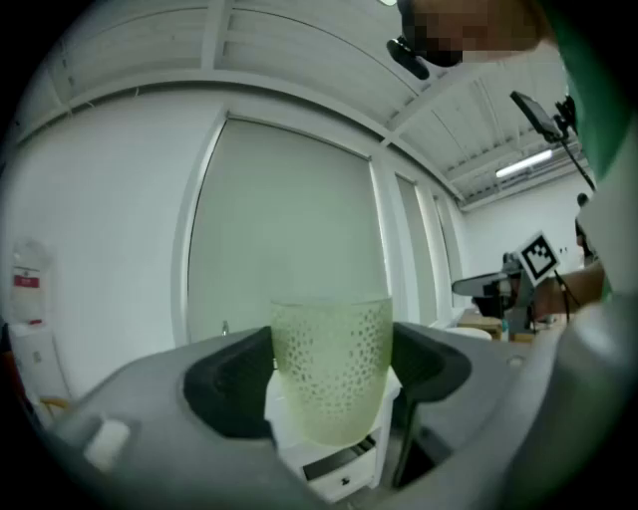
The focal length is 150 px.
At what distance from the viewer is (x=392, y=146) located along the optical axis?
164.0cm

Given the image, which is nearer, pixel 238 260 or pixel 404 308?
pixel 238 260

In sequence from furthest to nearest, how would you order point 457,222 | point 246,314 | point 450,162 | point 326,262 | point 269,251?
point 457,222, point 450,162, point 326,262, point 269,251, point 246,314

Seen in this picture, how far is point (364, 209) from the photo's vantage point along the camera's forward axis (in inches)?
55.63

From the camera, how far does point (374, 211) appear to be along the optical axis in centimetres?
148.0

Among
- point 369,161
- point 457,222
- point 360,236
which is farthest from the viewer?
point 457,222

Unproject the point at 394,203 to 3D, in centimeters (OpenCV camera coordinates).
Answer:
(75.0, -52.0, 141.9)

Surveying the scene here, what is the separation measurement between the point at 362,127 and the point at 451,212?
2.243 meters

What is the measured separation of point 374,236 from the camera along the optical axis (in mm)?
1405

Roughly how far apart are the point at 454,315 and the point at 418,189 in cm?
201.7

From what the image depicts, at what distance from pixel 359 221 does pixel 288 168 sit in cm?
76.8

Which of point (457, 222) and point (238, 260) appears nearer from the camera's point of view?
point (238, 260)

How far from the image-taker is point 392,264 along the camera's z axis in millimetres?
1377

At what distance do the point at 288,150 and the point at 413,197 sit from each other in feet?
6.149

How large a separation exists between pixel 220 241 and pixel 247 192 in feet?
1.248

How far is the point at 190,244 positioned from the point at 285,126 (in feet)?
4.275

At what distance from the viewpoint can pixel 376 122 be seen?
4.145 feet

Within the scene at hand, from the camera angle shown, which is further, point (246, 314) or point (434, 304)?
point (434, 304)

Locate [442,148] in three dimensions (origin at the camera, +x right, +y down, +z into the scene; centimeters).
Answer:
(181.8, -158.9, 162.0)

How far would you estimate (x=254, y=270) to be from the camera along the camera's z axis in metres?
0.872

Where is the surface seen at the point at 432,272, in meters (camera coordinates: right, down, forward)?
(1.589, 0.265, 1.868)

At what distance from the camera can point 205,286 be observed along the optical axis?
2.390 feet

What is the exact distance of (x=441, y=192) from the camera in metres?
2.292
